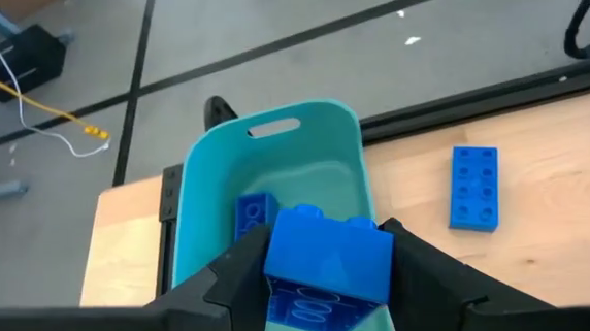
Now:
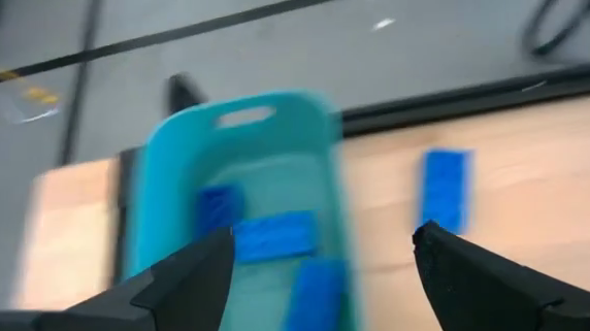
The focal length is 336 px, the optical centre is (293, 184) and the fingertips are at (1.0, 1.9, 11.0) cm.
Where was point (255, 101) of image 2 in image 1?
[284, 112]
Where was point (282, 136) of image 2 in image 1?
[312, 144]
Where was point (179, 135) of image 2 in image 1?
[214, 149]
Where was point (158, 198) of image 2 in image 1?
[198, 206]
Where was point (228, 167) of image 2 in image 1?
[262, 176]
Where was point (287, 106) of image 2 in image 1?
[316, 114]
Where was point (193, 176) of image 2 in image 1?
[229, 186]
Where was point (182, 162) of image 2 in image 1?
[218, 173]
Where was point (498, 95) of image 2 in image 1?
[528, 89]
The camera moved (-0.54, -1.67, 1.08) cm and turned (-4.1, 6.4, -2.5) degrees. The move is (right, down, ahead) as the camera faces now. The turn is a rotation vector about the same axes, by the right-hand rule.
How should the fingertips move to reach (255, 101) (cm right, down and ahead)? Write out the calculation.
Same point in image 1: (284, 112)
Lens distortion: small
With the camera's turn undone = (284, 112) rotated by (4.1, -6.4, 2.5) degrees = (249, 84)
Shift in y = 84 - 101 = -17 px
Pixels from centre = 84 - 184 = -100 px
Depth = (focal length * move down - pixels from centre * move ahead) / shift = (336 * (-1.67) - (-100) * 1.08) / (-17) = (-561.12 - (-108)) / (-17) = -453.12 / (-17) = 26.7 cm
Right of the camera = (x - centre x) * depth / focal length = (255 - 293) * 26.7 / 336 = -3.0 cm
Down from the camera = (y - centre y) * depth / focal length = (101 - 184) * 26.7 / 336 = -6.6 cm
From the fingertips = (right, down, depth) - fingertips = (-3.0, -6.6, 26.7) - (1.0, 1.9, 11.0) = (-4.0, -8.5, 15.7) cm
Between the fingers? no
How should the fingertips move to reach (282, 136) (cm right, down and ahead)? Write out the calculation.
Same point in image 1: (312, 144)
Lens distortion: small
With the camera's turn undone = (312, 144) rotated by (4.1, -6.4, 2.5) degrees = (277, 119)
Shift in y = 119 - 136 = -17 px
Pixels from centre = 119 - 184 = -65 px
Depth = (focal length * move down - pixels from centre * move ahead) / shift = (336 * (-1.67) - (-65) * 1.08) / (-17) = (-561.12 - (-70.2)) / (-17) = -490.92 / (-17) = 28.9 cm
Right of the camera = (x - centre x) * depth / focal length = (282 - 293) * 28.9 / 336 = -0.9 cm
Down from the camera = (y - centre y) * depth / focal length = (136 - 184) * 28.9 / 336 = -4.1 cm
From the fingertips = (right, down, depth) - fingertips = (-0.9, -4.1, 28.9) - (1.0, 1.9, 11.0) = (-1.9, -6.0, 17.9) cm
Between the fingers? no
